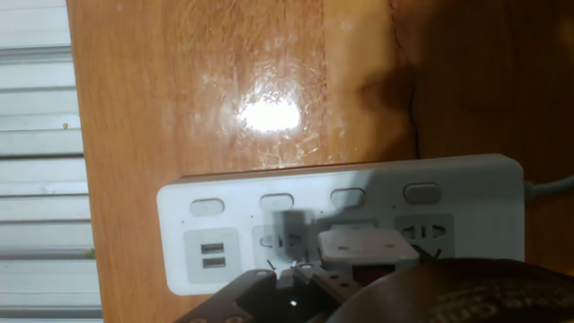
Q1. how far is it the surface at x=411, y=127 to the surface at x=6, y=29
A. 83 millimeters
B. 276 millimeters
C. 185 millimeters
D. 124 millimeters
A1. B

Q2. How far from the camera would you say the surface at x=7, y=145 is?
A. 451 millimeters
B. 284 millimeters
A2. B

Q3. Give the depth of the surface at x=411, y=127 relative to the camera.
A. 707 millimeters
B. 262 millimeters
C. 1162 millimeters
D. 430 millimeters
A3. B

